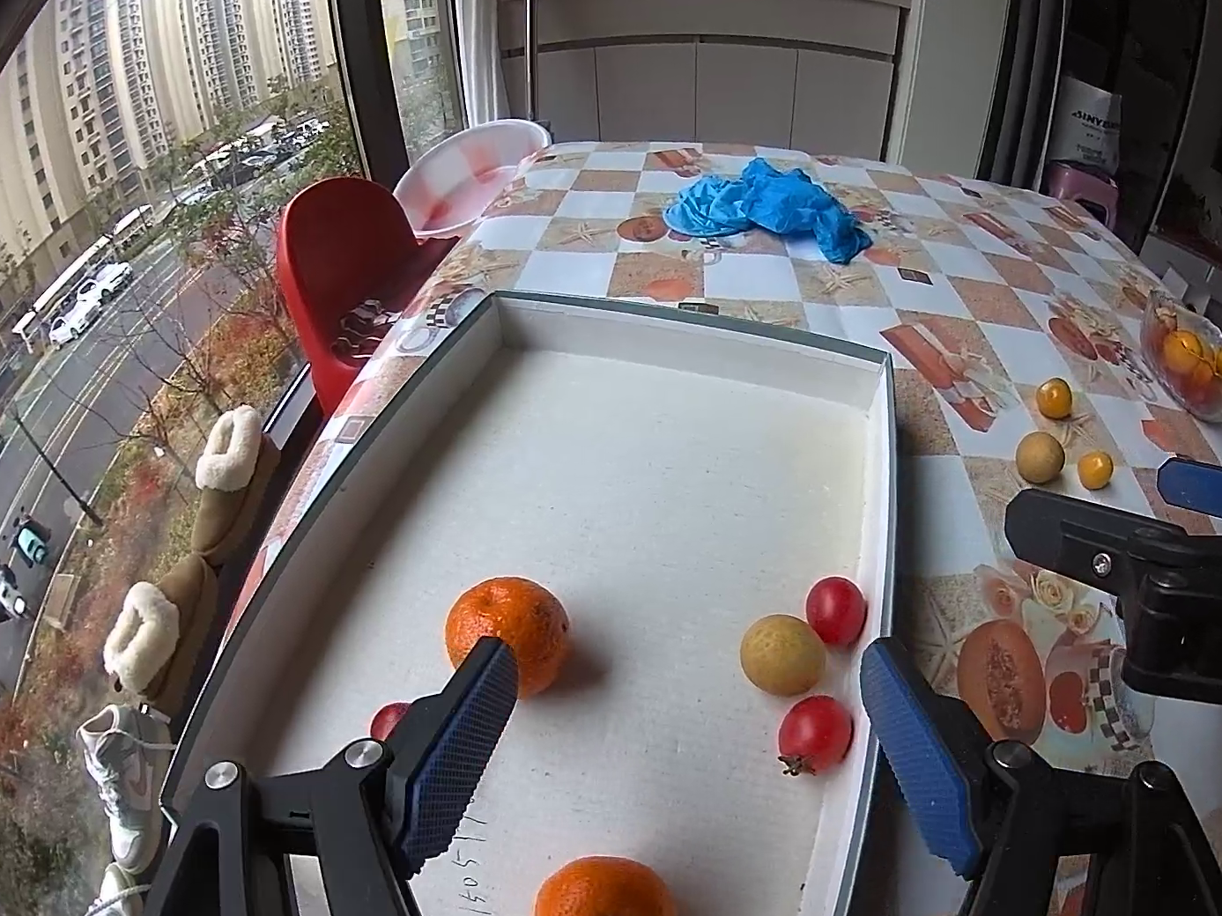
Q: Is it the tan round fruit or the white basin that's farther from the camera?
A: the white basin
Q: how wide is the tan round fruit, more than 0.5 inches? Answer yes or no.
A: yes
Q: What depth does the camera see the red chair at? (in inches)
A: 27 inches
